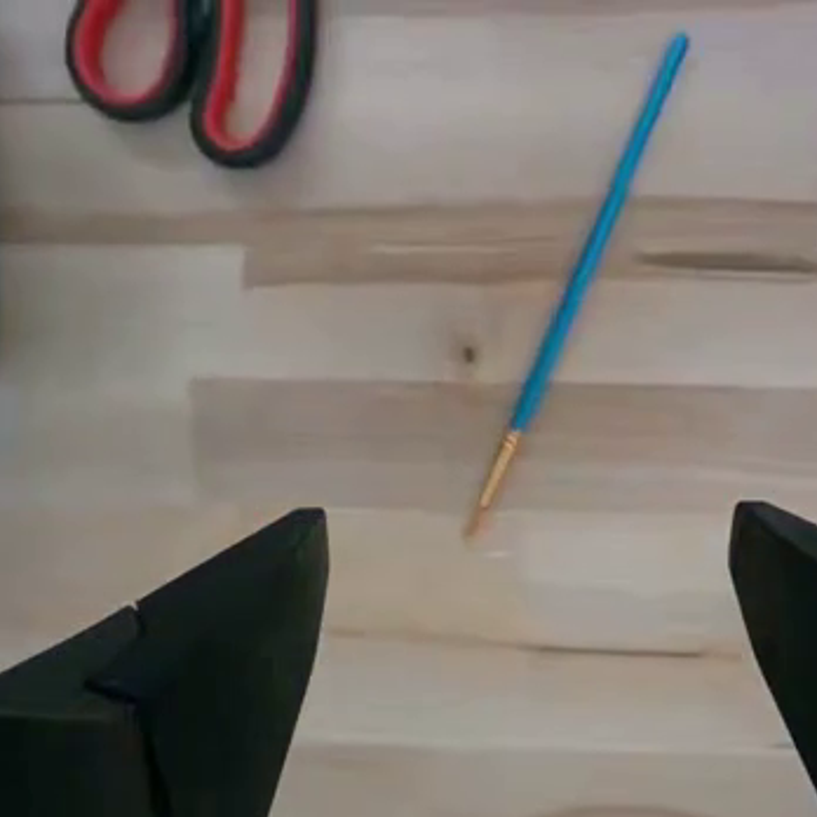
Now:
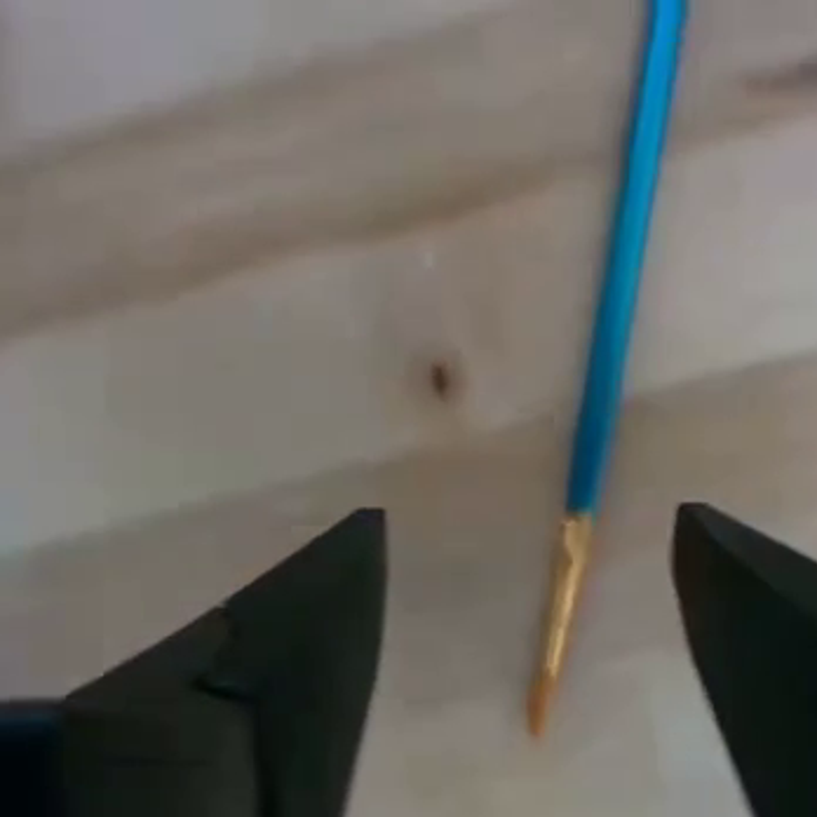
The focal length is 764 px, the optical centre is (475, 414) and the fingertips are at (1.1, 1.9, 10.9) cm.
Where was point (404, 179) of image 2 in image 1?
[475, 261]
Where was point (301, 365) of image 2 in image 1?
[407, 331]
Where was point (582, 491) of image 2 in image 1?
[518, 419]
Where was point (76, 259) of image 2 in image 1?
[324, 258]
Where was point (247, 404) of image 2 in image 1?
[377, 341]
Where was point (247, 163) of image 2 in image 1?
[410, 236]
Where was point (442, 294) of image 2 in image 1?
[479, 316]
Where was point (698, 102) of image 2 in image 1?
[613, 260]
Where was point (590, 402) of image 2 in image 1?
[533, 379]
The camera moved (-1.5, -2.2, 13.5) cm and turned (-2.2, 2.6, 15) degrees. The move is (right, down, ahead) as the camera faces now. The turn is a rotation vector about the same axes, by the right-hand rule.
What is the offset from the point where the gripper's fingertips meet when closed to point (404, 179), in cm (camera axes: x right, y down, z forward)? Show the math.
In image 1: (475, 261)
Lens distortion: small
Corrected for the turn = (475, 261) rotated by (2.2, -2.6, -15) degrees = (397, 240)
Parallax in y = 240 - 179 = 61 px
Pixels from centre = 240 - 414 = -174 px
Depth = (focal length * move down - pixels from centre * move ahead) / parallax = (764 * (-2.2) - (-174) * 13.5) / 61 = (-1680.8 - (-2349)) / 61 = 668.2 / 61 = 11.0 cm
Right of the camera = (x - centre x) * depth / focal length = (404 - 475) * 11.0 / 764 = -1.0 cm
Down from the camera = (y - centre y) * depth / focal length = (179 - 414) * 11.0 / 764 = -3.4 cm
From the fingertips = (right, down, depth) - fingertips = (-1.0, -3.4, 11.0) - (1.1, 1.9, 10.9) = (-2.1, -5.3, 0.1) cm
Would closing now pinch that exact spot? no
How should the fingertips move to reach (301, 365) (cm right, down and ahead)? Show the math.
In image 1: (407, 331)
Lens distortion: small
Corrected for the turn = (407, 331) rotated by (2.2, -2.6, -15) degrees = (349, 326)
Parallax in x = 349 - 301 = 48 px
Pixels from centre = 349 - 475 = -126 px
Depth = (focal length * move right - pixels from centre * move ahead) / parallax = (764 * (-1.5) - (-126) * 13.5) / 48 = (-1146 - (-1701)) / 48 = 555 / 48 = 11.6 cm
Right of the camera = (x - centre x) * depth / focal length = (301 - 475) * 11.6 / 764 = -2.6 cm
Down from the camera = (y - centre y) * depth / focal length = (365 - 414) * 11.6 / 764 = -0.7 cm
From the fingertips = (right, down, depth) - fingertips = (-2.6, -0.7, 11.6) - (1.1, 1.9, 10.9) = (-3.7, -2.6, 0.7) cm
Would closing now pinch that exact spot? no
